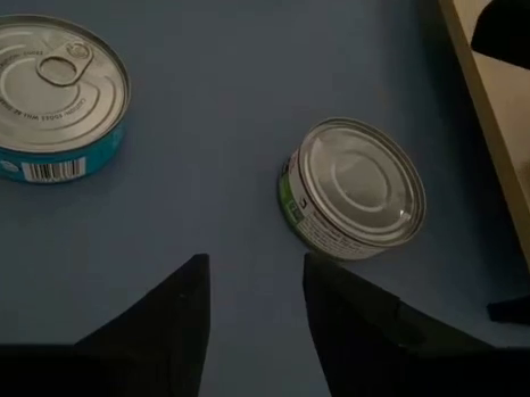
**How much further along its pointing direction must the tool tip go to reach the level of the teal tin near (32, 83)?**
9.4 cm or so.

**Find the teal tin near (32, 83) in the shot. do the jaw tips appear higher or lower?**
In the shot, the jaw tips appear lower than the teal tin near (32, 83).

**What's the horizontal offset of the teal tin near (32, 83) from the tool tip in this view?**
Probably 10.4 cm to the left.

